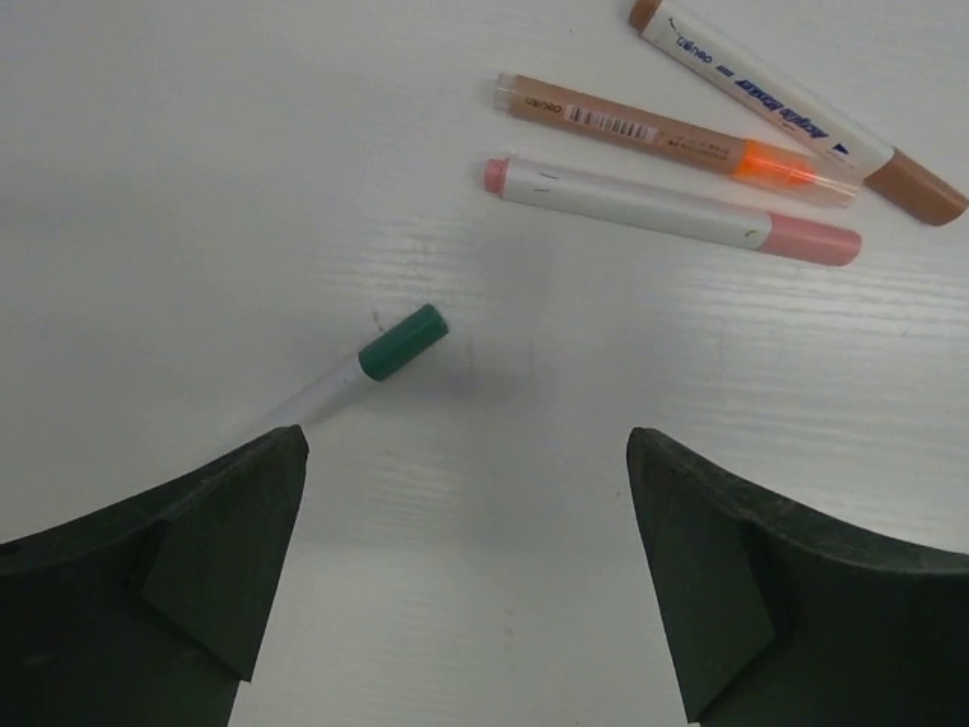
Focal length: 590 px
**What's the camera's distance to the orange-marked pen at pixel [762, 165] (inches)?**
The orange-marked pen at pixel [762, 165] has a depth from the camera of 7.3 in.

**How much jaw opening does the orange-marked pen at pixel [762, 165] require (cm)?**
The real width of the orange-marked pen at pixel [762, 165] is roughly 1.1 cm.

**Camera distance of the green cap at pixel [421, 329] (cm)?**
From the viewpoint of this photo, the green cap at pixel [421, 329] is 19.8 cm away.

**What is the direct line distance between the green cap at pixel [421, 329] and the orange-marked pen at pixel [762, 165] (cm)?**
The distance from the green cap at pixel [421, 329] to the orange-marked pen at pixel [762, 165] is 12.1 cm.

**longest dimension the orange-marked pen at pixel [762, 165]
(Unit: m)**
At its longest, the orange-marked pen at pixel [762, 165] measures roughly 0.120 m.

